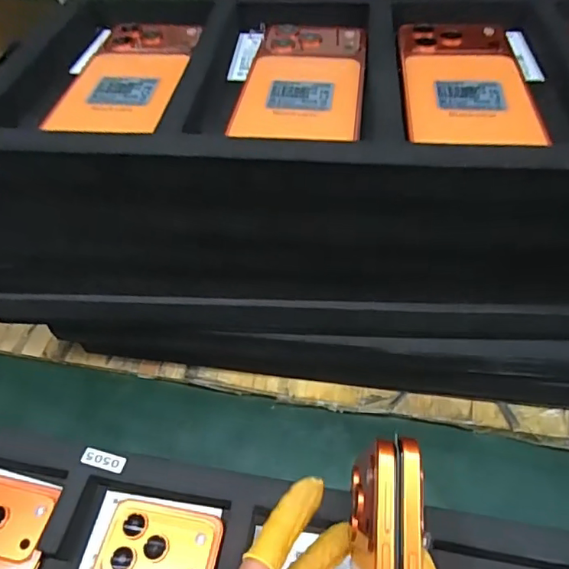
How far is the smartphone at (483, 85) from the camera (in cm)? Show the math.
Edges: (405, 124), (544, 124)
Physical span parallel to the image plane ≈ 8.8 cm
Span in pixels = 544 − 405 = 139 px
Focal length ≈ 500 px
Depth = focal length × physical span ÷ span in pixels = 500 × 8.8 ÷ 139 = 31.7 cm
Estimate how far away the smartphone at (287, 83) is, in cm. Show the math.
Edges: (229, 119), (361, 119)
Physical span parallel to the image plane ≈ 8.5 cm
Span in pixels = 361 − 229 = 132 px
Depth = focal length × physical span ÷ span in pixels = 500 × 8.5 ÷ 132 = 32.2 cm
